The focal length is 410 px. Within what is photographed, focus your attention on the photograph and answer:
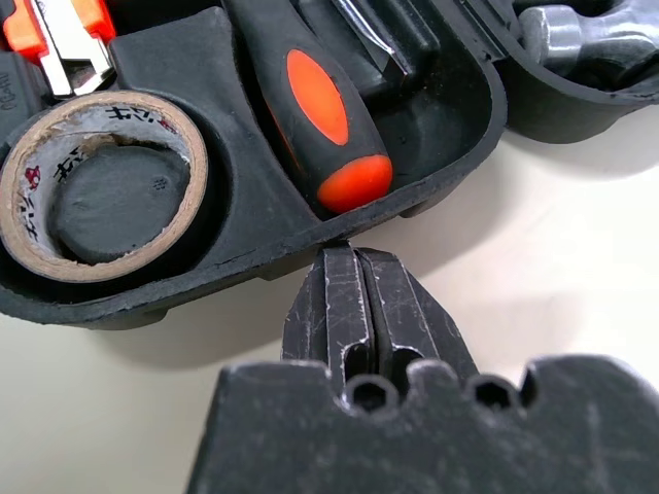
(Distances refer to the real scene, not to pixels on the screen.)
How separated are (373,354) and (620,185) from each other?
13.3 cm

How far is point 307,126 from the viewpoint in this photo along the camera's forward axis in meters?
0.115

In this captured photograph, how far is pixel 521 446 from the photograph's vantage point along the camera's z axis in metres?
0.044

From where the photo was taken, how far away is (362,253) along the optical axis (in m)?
0.087

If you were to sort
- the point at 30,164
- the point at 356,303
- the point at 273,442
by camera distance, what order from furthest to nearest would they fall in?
the point at 30,164
the point at 356,303
the point at 273,442

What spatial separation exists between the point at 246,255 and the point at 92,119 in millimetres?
64

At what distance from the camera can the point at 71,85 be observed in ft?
0.412

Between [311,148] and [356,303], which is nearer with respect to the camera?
[356,303]

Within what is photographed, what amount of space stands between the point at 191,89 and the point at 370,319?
91 millimetres

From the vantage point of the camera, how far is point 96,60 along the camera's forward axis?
12.7 centimetres

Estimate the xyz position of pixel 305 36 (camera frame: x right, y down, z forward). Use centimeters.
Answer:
(-0.6, -6.4, 12.5)

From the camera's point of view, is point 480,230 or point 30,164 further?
point 480,230

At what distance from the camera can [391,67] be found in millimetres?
136

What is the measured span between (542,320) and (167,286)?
0.357ft

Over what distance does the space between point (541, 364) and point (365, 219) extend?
50mm

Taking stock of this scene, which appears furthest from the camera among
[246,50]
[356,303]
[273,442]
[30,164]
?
[246,50]

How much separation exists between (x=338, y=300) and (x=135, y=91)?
0.091m

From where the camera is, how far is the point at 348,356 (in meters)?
0.062

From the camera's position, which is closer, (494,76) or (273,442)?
(273,442)

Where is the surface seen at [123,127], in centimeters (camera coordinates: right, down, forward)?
(-5.8, -3.4, 11.6)

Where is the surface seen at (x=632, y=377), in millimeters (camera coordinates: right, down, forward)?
(38, 17, 51)

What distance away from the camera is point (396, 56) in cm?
13.6

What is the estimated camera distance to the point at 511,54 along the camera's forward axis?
0.422 ft
